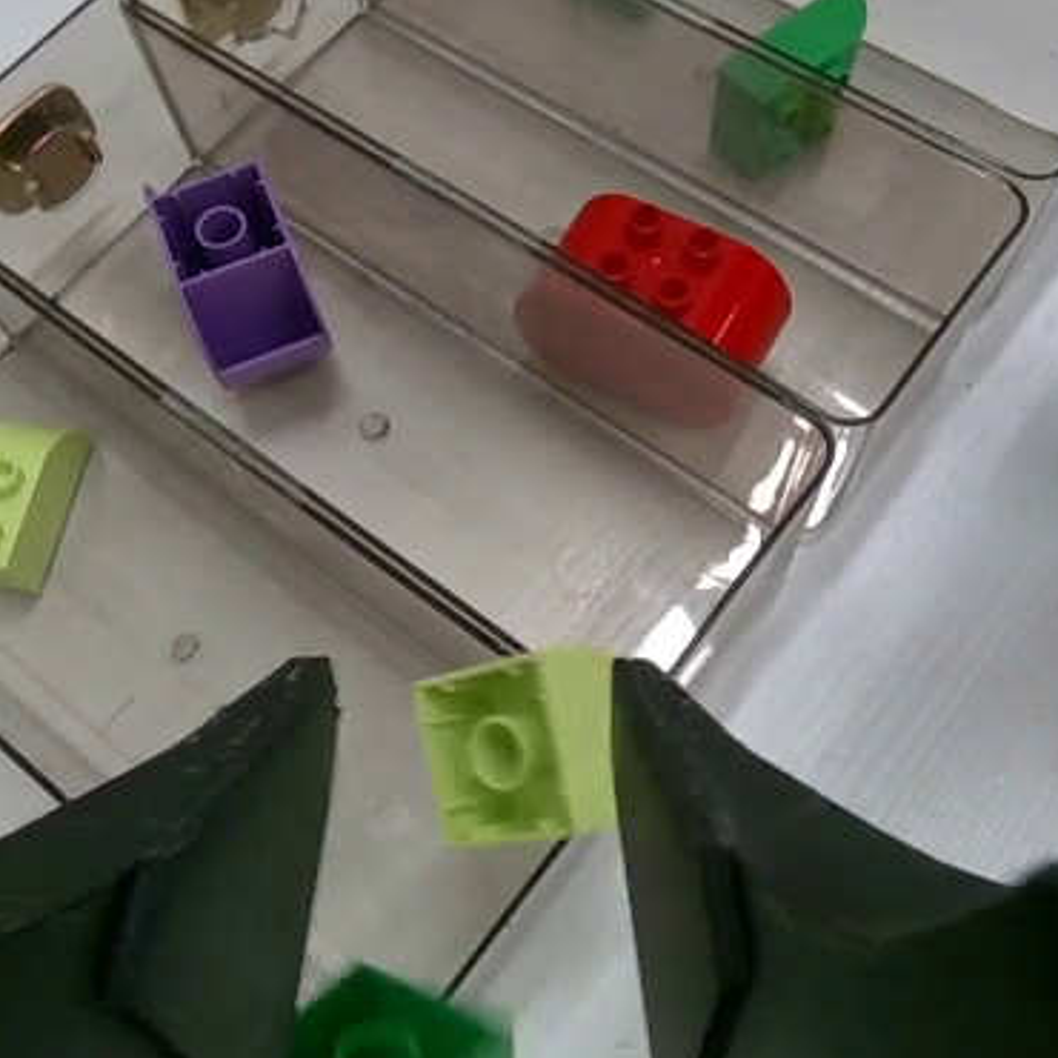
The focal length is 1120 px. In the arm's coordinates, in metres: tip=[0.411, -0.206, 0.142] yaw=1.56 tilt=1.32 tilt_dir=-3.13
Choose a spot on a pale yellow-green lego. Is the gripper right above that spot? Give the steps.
Pale yellow-green lego: at (516, 744)
Going straight down, the gripper lands at: (500, 772)
Gap right in the picture ≈ 0.003 m
Gap up in the picture ≈ 0.004 m
Picture right, in the arm's axes = (cos(yaw), sin(yaw)) = (cos(1.56), sin(1.56)) = (0.011, 1.000)
Picture up, in the arm's axes = (-sin(yaw), cos(yaw)) = (-1.000, 0.011)
Move = gap right · picture right + gap up · picture up = 0.003 · (0.011, 1.000) + 0.004 · (-1.000, 0.011) = (-0.004, 0.003) m
New position = tip + move = (0.411, -0.206) + (-0.004, 0.003) = (0.407, -0.203) m
Distance to move = √((-0.004)² + 0.003²) = 0.005 m
Lined up (within 0.02 m)? 0.005 < 0.02, so yes
